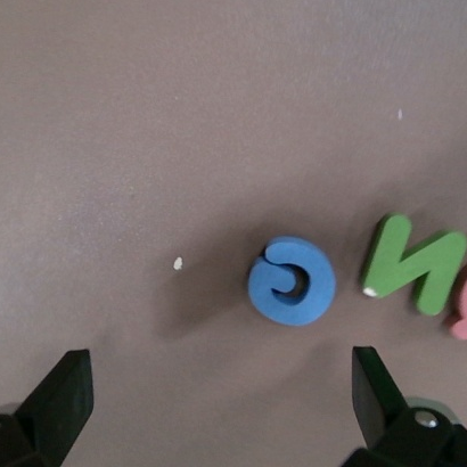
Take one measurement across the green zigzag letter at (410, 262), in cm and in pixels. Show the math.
Physical span ≈ 3.1 cm
Edges: (371, 250), (454, 277)
Apparent span = √((454 - 371)² + (277 - 250)²) = 87 px
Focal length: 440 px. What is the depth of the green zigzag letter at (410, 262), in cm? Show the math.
Depth = focal length · physical span / apparent span = 440 · 3.1 / 87 = 15.7 cm
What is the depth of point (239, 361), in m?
0.179
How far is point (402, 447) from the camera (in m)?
0.093
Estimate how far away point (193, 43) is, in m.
0.160
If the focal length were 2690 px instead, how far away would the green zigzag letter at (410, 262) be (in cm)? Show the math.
Depth = focal length · physical span / apparent span = 2690 · 3.1 / 87 = 95.9 cm
